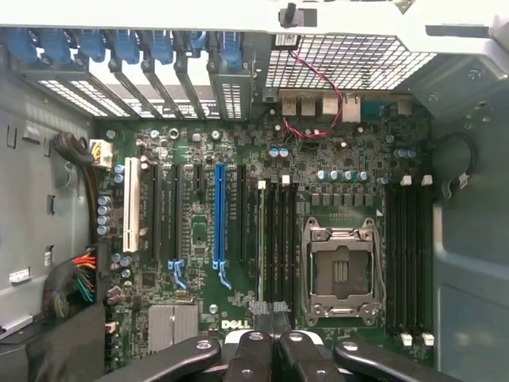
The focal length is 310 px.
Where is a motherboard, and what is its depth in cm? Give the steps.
Pixel: (231, 216)
Opposite edges: (102, 240), (428, 234)
Size in pixels = sqrt((428 - 102)^2 + (240 - 234)^2) = 326 px
Physical size: about 31.4 cm
Distance = focal length * physical size / size in pixels = 310 * 31.4 / 326 = 29.9 cm
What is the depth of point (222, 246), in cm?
28.9
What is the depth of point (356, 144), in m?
0.307
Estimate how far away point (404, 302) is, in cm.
29.9
